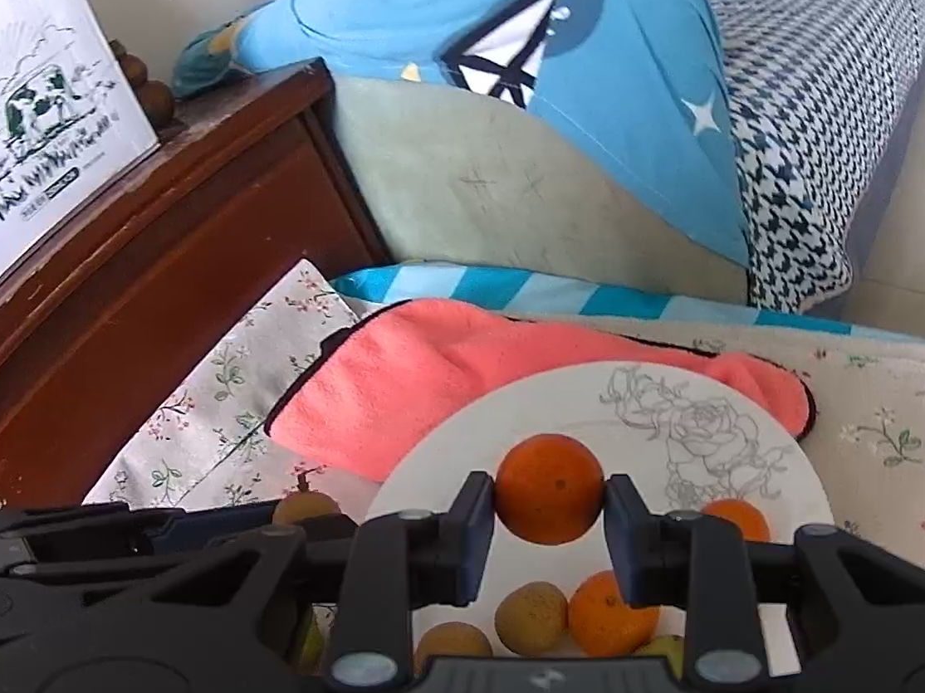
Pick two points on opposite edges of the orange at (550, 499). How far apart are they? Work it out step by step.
Actual size ≈ 2.6 cm
Edges: (550, 434), (550, 545)
Apparent size = 545 − 434 = 111 px
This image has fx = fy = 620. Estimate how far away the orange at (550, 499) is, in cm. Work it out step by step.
Distance = focal length × actual size / apparent size = 620 × 2.6 / 111 = 14.5 cm
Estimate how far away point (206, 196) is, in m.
0.39
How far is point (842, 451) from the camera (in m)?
0.25
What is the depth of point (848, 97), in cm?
55.3
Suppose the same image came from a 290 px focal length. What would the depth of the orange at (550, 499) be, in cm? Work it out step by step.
Distance = focal length × actual size / apparent size = 290 × 2.6 / 111 = 6.8 cm
